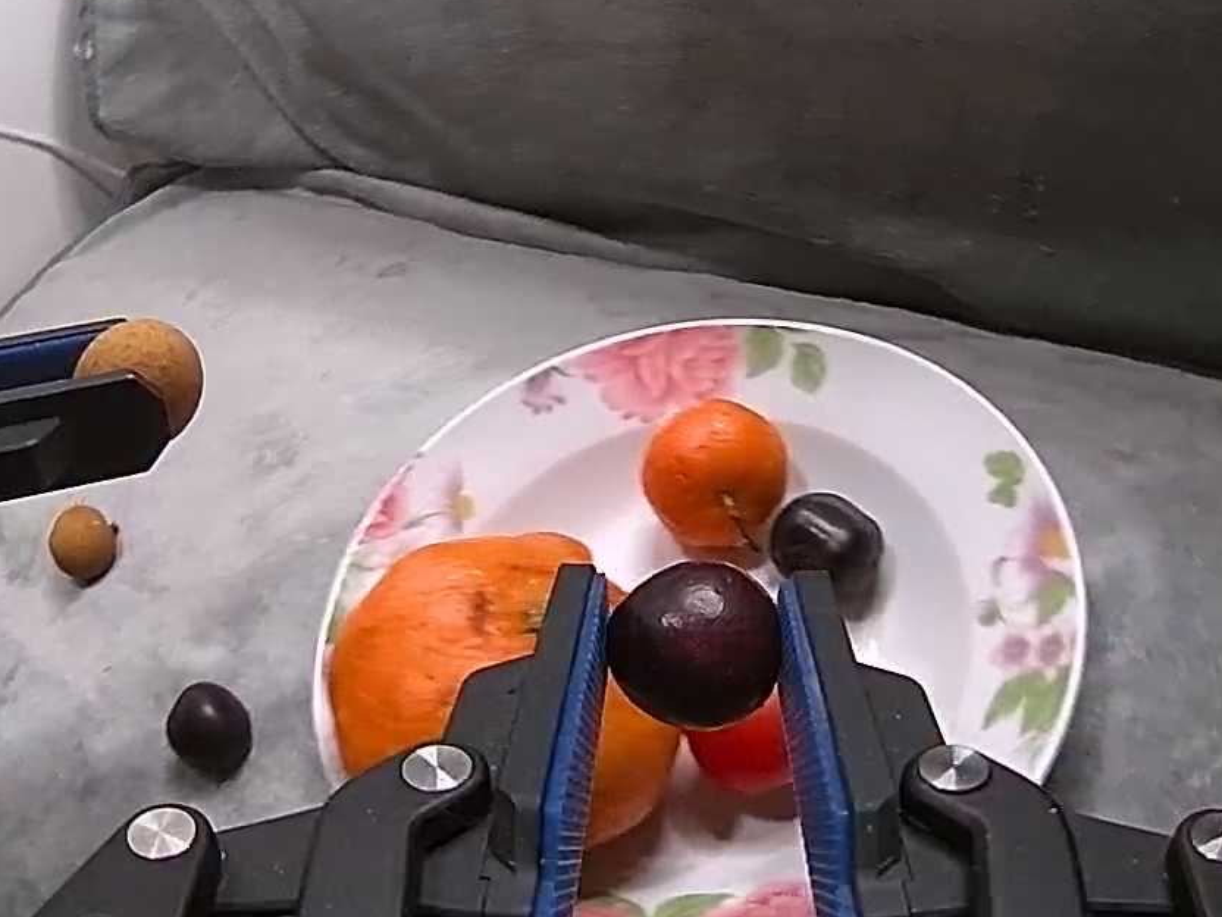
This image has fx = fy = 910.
[request] In standard image coordinates, where y grows downward, which of the tan round fruit at pixel (149, 350) or the dark plum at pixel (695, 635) has the smaller y value?
A. the tan round fruit
B. the dark plum
[reply] A.
[request] Suppose a robot must pull the tan round fruit at pixel (149, 350), not push it, so it lines up with the image centre. Which side of the tan round fruit at pixel (149, 350) should the gripper hold, right or left?
A. right
B. left
[reply] A.
[request] If the robot grabbed the dark plum when it meant to grab the tan round fruit at pixel (149, 350), did it err to the right or left?
A. left
B. right
[reply] B.
[request] Which of the tan round fruit at pixel (149, 350) or the dark plum leaves more empty space between itself and the top of the image?
A. the tan round fruit
B. the dark plum
[reply] B.
